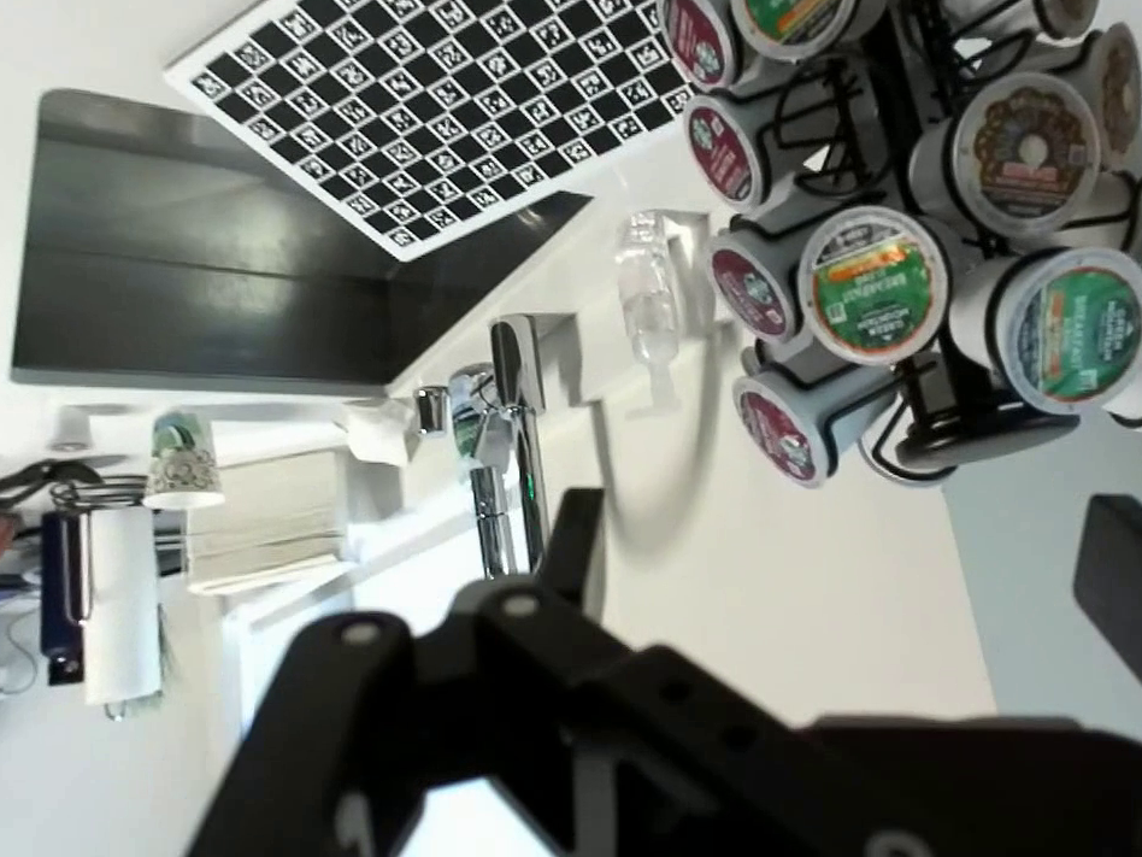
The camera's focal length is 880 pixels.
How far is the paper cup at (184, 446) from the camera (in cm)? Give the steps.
True size: about 11.7 cm
Edges: (184, 411), (184, 509)
Apparent size = 509 - 411 = 98 px
Distance from the camera = focal length * true size / apparent size = 880 * 11.7 / 98 = 105.1 cm
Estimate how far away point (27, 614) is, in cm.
216.9
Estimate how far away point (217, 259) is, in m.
1.039
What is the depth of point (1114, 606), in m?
0.147
